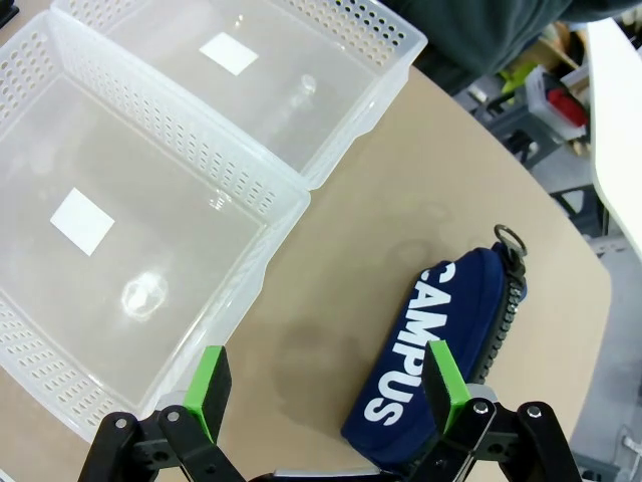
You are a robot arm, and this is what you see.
| farther of the spot at x=286, y=194 and the spot at x=350, y=316 | The spot at x=350, y=316 |
| the spot at x=269, y=286 distance from lens | 11 inches |
| the spot at x=263, y=294 depth from viewpoint | 11 inches |
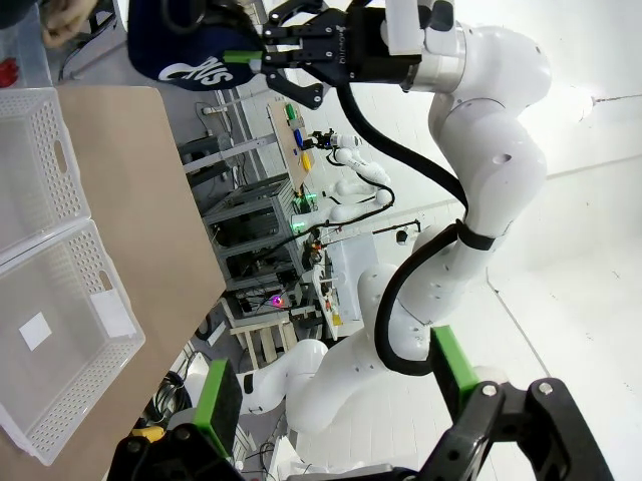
| farther of the spot at x=433, y=396 and the spot at x=547, y=245 | The spot at x=547, y=245 |
| the spot at x=53, y=293 distance from lens | 17 inches |
| the spot at x=192, y=21 depth from viewpoint | 8 inches |
